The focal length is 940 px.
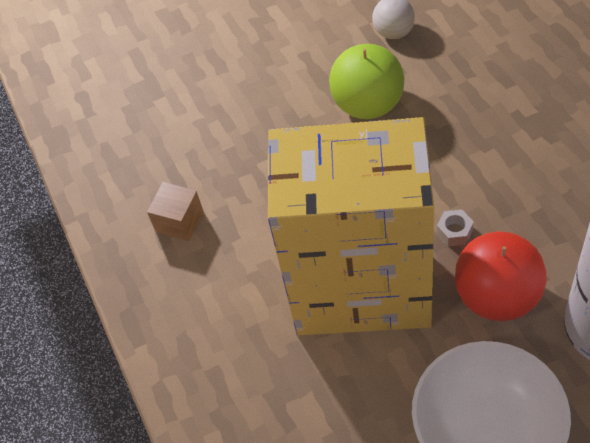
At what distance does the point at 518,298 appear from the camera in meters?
0.685

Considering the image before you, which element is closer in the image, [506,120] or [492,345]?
[492,345]

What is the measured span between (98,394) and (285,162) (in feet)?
2.889

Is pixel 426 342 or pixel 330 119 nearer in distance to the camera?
pixel 426 342

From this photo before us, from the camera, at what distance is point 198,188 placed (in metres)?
0.829

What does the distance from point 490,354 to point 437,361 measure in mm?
41

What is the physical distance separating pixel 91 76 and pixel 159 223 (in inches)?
8.16

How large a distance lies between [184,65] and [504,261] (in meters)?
0.388

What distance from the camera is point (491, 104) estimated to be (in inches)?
33.21

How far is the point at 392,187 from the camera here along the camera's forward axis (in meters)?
0.601

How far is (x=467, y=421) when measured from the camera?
2.243ft

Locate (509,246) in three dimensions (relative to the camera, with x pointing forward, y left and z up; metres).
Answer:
(0.693, -0.158, -0.018)

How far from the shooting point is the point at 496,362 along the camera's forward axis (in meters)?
0.693

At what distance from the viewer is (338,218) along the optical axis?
0.599 meters

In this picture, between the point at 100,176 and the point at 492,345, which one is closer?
the point at 492,345

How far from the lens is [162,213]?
78.0cm

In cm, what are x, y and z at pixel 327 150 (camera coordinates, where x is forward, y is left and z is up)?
(62.2, -2.1, 4.7)

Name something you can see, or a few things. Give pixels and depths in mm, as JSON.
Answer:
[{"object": "nut", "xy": [457, 219], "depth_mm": 774}, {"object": "box", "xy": [353, 224], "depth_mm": 606}, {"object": "ball", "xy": [393, 18], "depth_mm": 868}, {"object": "cube", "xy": [175, 211], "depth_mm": 779}]
